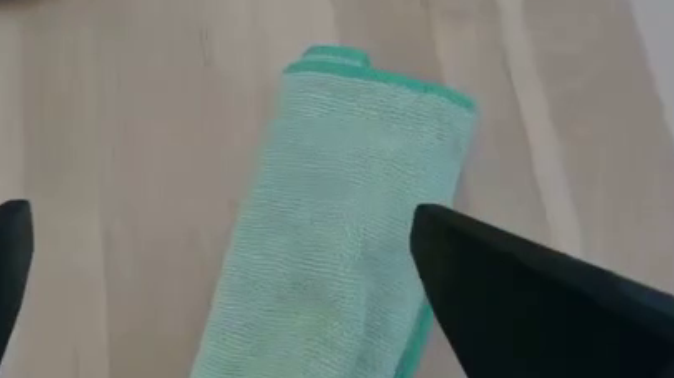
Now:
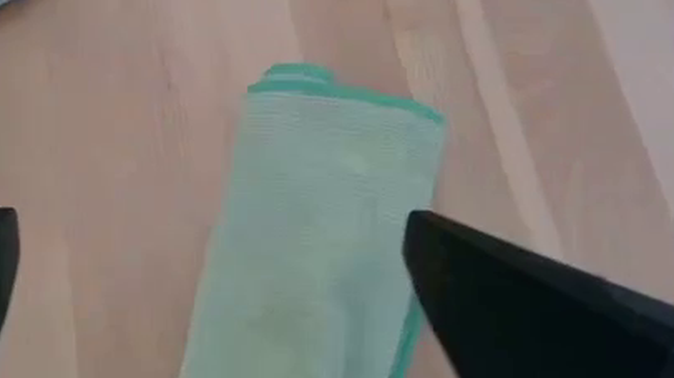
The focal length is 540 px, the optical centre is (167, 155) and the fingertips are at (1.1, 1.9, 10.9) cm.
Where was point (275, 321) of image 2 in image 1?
[298, 291]
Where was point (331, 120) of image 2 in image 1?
[365, 101]
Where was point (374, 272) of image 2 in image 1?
[400, 247]
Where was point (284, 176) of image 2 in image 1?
[316, 153]
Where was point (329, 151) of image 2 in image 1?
[361, 131]
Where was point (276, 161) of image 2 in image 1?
[309, 138]
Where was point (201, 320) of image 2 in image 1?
[227, 288]
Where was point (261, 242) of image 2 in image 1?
[290, 216]
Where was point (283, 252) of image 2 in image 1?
[311, 226]
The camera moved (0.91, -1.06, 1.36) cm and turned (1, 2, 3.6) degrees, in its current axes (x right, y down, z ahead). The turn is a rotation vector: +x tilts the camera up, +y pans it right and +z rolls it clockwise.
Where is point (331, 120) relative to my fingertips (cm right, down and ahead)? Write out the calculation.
Same point in image 1: (365, 101)
Lens distortion: small
With the camera's turn undone = (365, 101) rotated by (-1, -2, -3.6) degrees = (340, 100)
Disparity in y = 100 - 120 = -20 px
Pixels from centre = 100 - 155 = -55 px
Depth = (focal length × move down - pixels from centre × move ahead) / disparity = (540 × (-1.06) - (-55) × 1.36) / (-20) = (-572.4 - (-74.8)) / (-20) = -497.6 / (-20) = 24.9 cm
Right of the camera = (x - centre x) × depth / focal length = (331 - 167) × 24.9 / 540 = 7.6 cm
Down from the camera = (y - centre y) × depth / focal length = (120 - 155) × 24.9 / 540 = -1.6 cm
From the fingertips = (right, down, depth) - fingertips = (7.6, -1.6, 24.9) - (1.1, 1.9, 10.9) = (6.5, -3.5, 14.0) cm
Between the fingers? no
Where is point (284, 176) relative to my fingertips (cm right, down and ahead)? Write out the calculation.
Same point in image 1: (316, 153)
Lens distortion: small
With the camera's turn undone = (316, 153) rotated by (-1, -2, -3.6) degrees = (296, 154)
Disparity in y = 154 - 176 = -22 px
Pixels from centre = 154 - 155 = -1 px
Depth = (focal length × move down - pixels from centre × move ahead) / disparity = (540 × (-1.06) - (-1) × 1.36) / (-22) = (-572.4 - (-1.36)) / (-22) = -571.04 / (-22) = 26.0 cm
Right of the camera = (x - centre x) × depth / focal length = (284 - 167) × 26.0 / 540 = 5.6 cm
Down from the camera = (y - centre y) × depth / focal length = (176 - 155) × 26.0 / 540 = 1.0 cm
From the fingertips = (right, down, depth) - fingertips = (5.6, 1.0, 26.0) - (1.1, 1.9, 10.9) = (4.5, -0.9, 15.1) cm
Between the fingers? no
